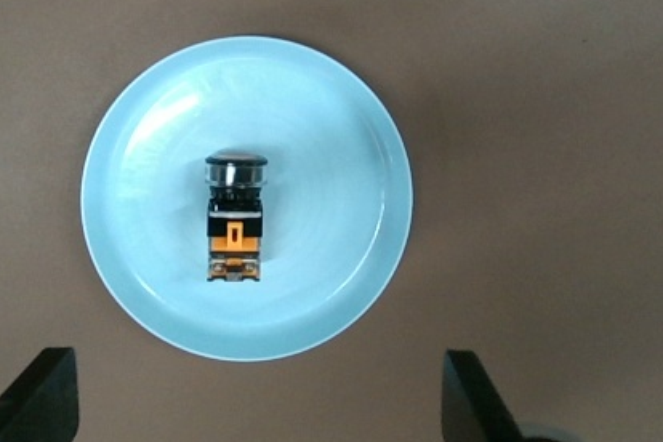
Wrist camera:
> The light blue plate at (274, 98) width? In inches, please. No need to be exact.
7
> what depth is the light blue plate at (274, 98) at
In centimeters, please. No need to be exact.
35
